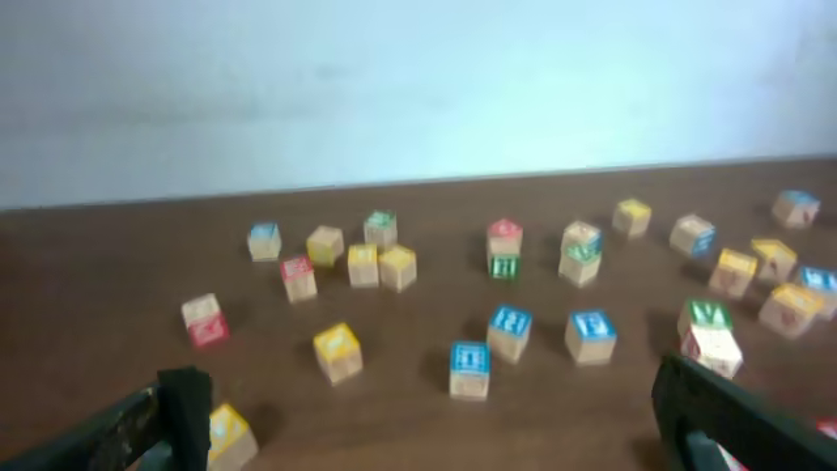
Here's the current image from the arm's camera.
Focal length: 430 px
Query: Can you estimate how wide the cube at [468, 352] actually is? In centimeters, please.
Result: 3.1 centimeters.
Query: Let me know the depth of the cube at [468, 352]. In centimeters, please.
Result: 34.4 centimeters.
